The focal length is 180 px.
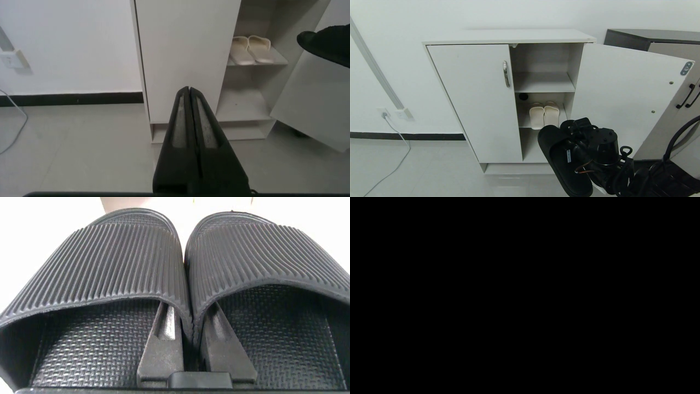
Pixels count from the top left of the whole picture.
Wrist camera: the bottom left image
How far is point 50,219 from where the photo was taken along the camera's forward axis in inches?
15.96

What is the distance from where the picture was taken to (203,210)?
0.429m

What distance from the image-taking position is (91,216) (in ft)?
1.185

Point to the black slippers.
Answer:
[131,262]

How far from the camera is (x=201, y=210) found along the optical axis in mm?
430

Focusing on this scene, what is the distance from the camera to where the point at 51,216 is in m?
0.397

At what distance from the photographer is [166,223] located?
0.147 meters

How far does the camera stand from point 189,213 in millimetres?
425
